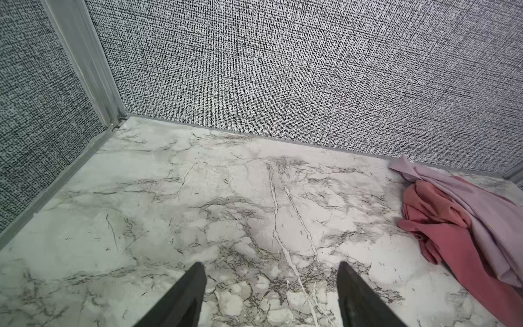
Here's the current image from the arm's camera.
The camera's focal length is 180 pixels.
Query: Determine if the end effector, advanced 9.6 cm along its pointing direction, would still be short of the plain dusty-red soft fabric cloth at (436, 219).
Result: Yes.
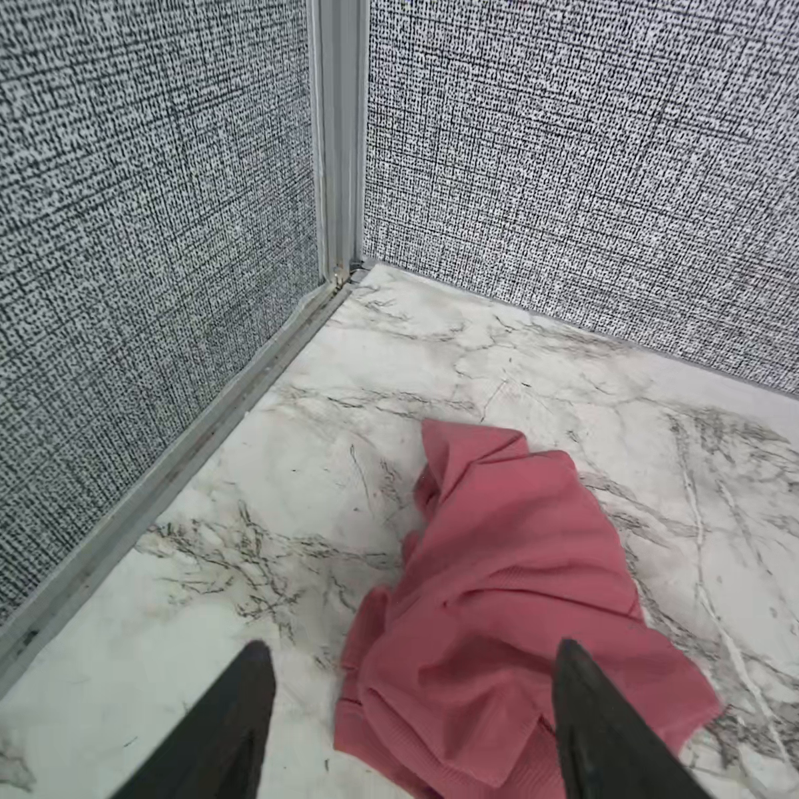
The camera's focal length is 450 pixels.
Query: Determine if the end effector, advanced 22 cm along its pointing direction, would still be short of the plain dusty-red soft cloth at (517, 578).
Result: No.
